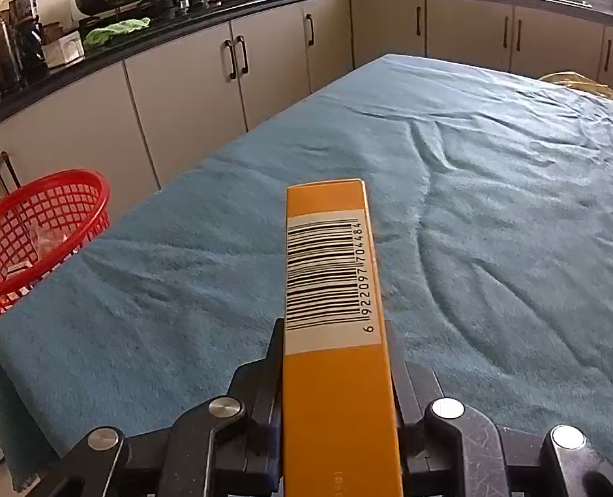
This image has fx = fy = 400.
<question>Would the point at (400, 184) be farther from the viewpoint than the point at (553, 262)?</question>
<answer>Yes</answer>
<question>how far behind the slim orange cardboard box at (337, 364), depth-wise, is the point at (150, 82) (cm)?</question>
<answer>Roughly 83.0cm</answer>
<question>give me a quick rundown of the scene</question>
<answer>A dark gripper is holding a slim orange box with a barcode on it, over a large surface covered in wrinkled blue cloth. A red plastic basket sits at the left edge. Pale cabinets with dark handles and a dark countertop run along the left and back, with a green cloth and other items on the counter.</answer>
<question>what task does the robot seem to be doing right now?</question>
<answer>Holding or moving a small box.</answer>
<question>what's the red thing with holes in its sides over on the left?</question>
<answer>It's a red plastic basket.</answer>
